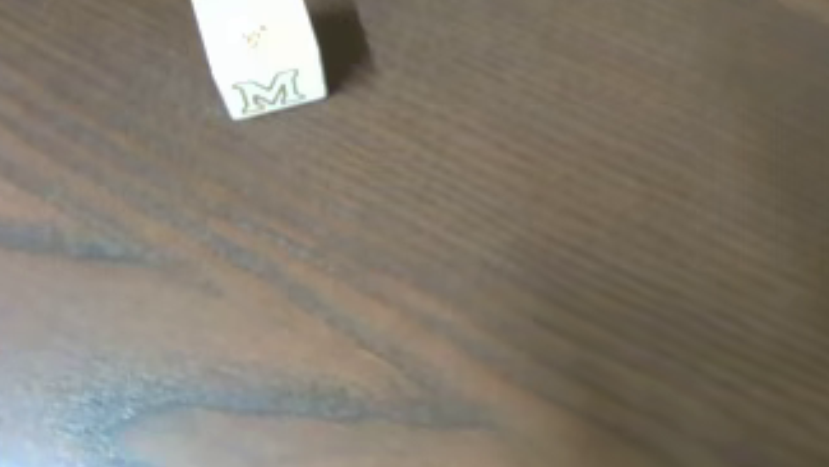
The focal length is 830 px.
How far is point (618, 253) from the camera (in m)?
0.265
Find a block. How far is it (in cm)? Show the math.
Position in the image: (253, 16)
Edges: (209, 59), (313, 31)
Apparent size = sqrt((313 - 209)^2 + (59 - 31)^2) = 108 px
Real size: about 3.0 cm
Distance from the camera = focal length * real size / apparent size = 830 * 3.0 / 108 = 23.1 cm
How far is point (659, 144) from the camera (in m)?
0.279
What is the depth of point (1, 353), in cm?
23.0
